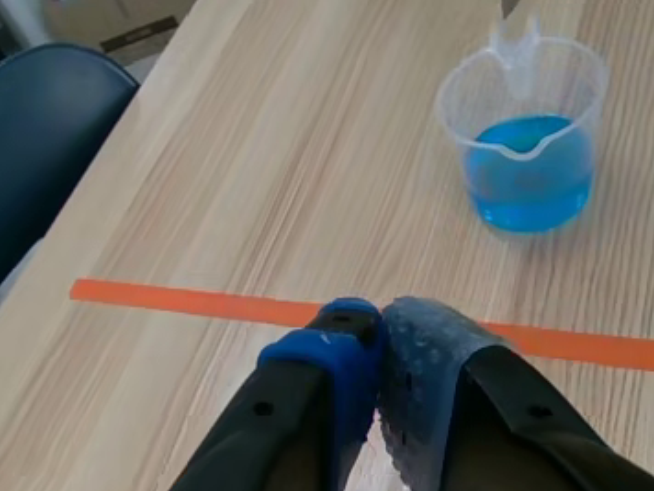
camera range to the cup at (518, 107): 46.2 cm.
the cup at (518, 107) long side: 11.4 cm.
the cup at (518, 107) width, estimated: 8.0 cm.
